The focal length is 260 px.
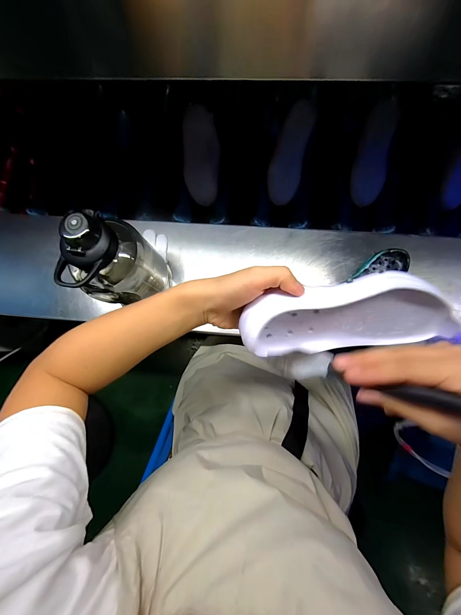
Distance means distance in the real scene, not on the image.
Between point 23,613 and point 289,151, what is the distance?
2.363 ft

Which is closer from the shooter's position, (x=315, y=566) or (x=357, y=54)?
(x=315, y=566)

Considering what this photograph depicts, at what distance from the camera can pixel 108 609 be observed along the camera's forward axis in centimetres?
13.9

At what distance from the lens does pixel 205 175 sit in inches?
24.02

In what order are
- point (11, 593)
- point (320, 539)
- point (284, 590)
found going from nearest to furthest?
point (11, 593) < point (284, 590) < point (320, 539)

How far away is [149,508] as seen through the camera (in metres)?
0.198

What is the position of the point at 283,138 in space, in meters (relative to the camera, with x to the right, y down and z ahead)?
(0.118, -0.376, 0.572)

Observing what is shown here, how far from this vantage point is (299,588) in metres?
0.154

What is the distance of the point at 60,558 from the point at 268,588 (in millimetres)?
121

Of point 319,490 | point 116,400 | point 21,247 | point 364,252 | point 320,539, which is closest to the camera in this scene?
point 320,539

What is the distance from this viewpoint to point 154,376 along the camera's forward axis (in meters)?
1.140

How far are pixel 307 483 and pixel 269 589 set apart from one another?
0.183 meters

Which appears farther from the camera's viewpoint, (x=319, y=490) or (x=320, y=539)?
(x=319, y=490)

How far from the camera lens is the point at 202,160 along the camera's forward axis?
1.976ft

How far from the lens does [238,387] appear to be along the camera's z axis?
0.430m

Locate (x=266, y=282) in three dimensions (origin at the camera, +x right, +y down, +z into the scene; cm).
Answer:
(3.2, -2.2, 22.5)

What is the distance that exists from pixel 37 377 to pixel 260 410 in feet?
0.944

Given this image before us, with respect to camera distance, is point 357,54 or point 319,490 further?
point 357,54

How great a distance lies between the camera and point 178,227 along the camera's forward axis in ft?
1.866

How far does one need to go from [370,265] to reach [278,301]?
0.367 metres

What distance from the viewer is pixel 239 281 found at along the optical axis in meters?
0.229

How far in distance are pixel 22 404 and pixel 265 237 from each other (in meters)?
0.476

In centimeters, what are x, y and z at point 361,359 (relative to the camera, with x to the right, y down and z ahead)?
(10.2, 4.0, 20.0)
